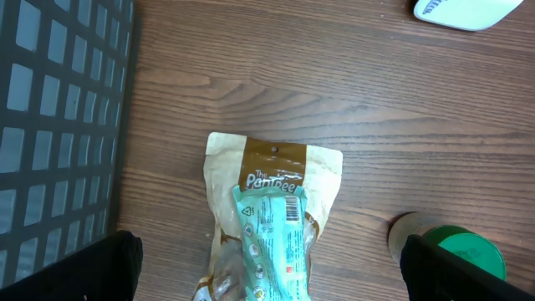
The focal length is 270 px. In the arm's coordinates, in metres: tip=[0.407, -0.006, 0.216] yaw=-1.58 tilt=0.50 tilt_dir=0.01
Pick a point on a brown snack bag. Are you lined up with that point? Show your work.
Brown snack bag: at (252, 163)
Spot straight below the gripper: (268, 191)
Gap right in the image ≈ -0.018 m
Gap up in the image ≈ 0.028 m
Image right, in the arm's axes = (cos(yaw), sin(yaw)) = (cos(-1.58), sin(-1.58)) = (-0.009, -1.000)
Image up, in the arm's axes = (-sin(yaw), cos(yaw)) = (1.000, -0.009)
Move = gap right × image right + gap up × image up = -0.018 × (-0.009, -1.000) + 0.028 × (1.000, -0.009) = (0.028, 0.018) m
New position = tip + move = (0.407, -0.006) + (0.028, 0.018) = (0.435, 0.012) m
Distance to move = √(0.028² + 0.018²) = 0.033 m
Lined up (within 0.02 m)? 0.033 ≥ 0.02, so no
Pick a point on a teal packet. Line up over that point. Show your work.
Teal packet: at (270, 207)
Spot straight below the gripper: (268, 191)
Gap right in the image ≈ 0.001 m
Gap up in the image ≈ -0.015 m
Image right, in the arm's axes = (cos(yaw), sin(yaw)) = (cos(-1.58), sin(-1.58)) = (-0.009, -1.000)
Image up, in the arm's axes = (-sin(yaw), cos(yaw)) = (1.000, -0.009)
Move = gap right × image right + gap up × image up = 0.001 × (-0.009, -1.000) + (-0.015) × (1.000, -0.009) = (-0.015, -0.001) m
New position = tip + move = (0.407, -0.006) + (-0.015, -0.001) = (0.392, -0.007) m
Distance to move = √((-0.015)² + (-0.001)²) = 0.015 m
Lined up to begin with (within 0.02 m)? 0.015 < 0.02, so yes
